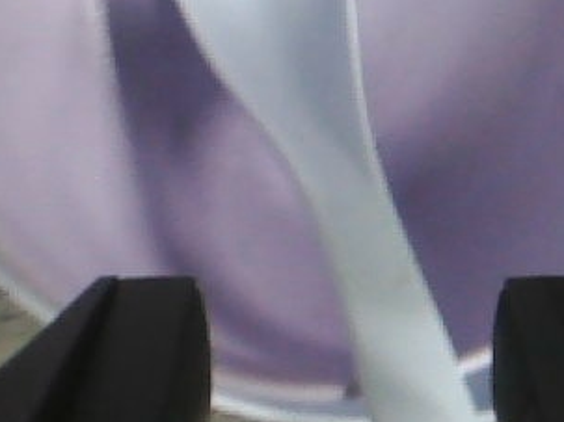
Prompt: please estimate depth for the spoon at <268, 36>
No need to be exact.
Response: 0.19m

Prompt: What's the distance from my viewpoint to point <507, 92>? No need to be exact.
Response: 0.18m

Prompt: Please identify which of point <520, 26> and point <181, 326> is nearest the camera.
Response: point <181, 326>

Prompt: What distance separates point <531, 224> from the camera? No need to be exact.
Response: 0.17m

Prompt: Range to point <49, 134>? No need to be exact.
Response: 0.17m

